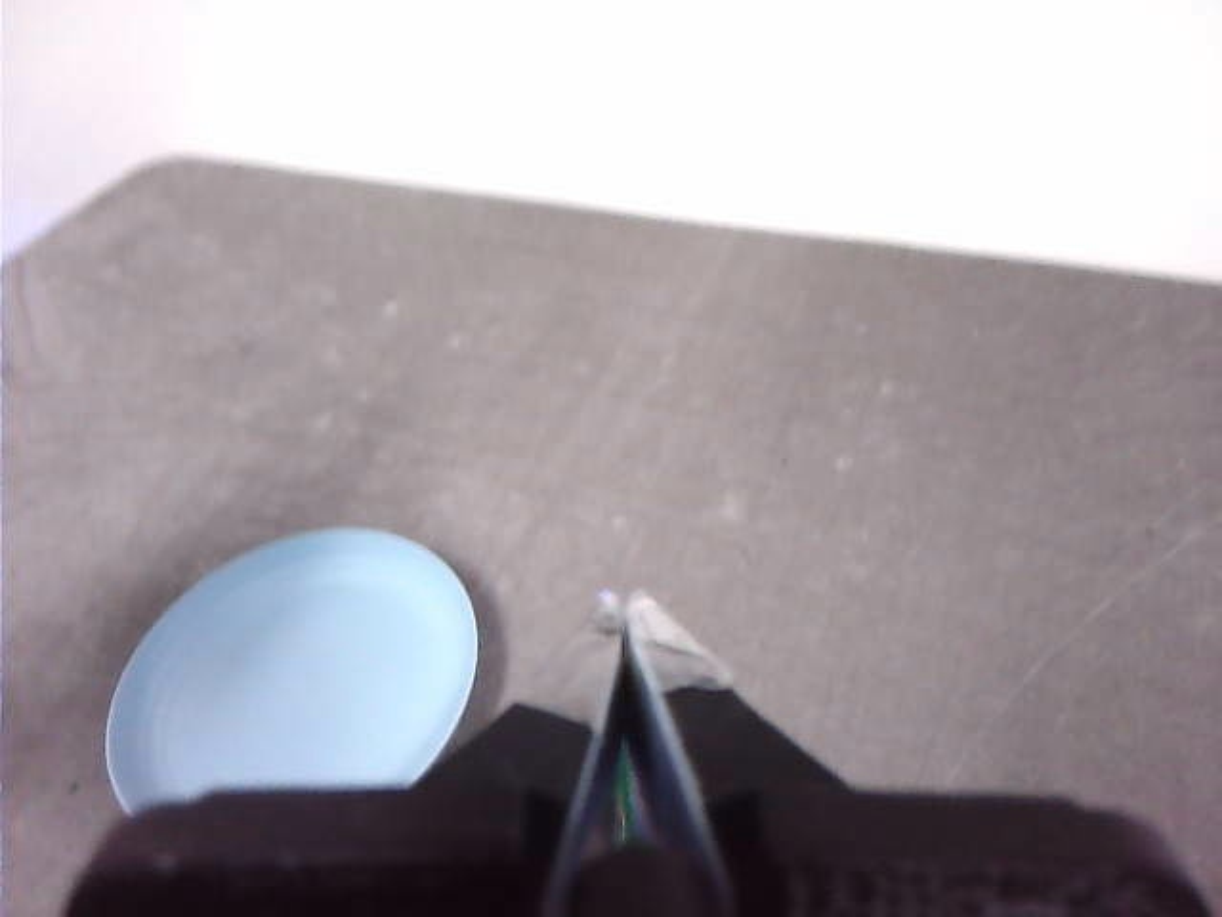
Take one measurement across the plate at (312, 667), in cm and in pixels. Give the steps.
Actual size ≈ 19.3 cm
Opposite edges: (119, 681), (477, 646)
Apparent size = √((477 - 119)² + (681 - 646)²) = 360 px
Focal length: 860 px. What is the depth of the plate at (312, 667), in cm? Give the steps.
Distance = focal length × actual size / apparent size = 860 × 19.3 / 360 = 46.1 cm
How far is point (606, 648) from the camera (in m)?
0.11
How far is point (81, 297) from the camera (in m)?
0.78
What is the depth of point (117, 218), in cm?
87.8
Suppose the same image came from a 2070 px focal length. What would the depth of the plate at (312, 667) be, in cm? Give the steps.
Distance = focal length × actual size / apparent size = 2070 × 19.3 / 360 = 111.0 cm
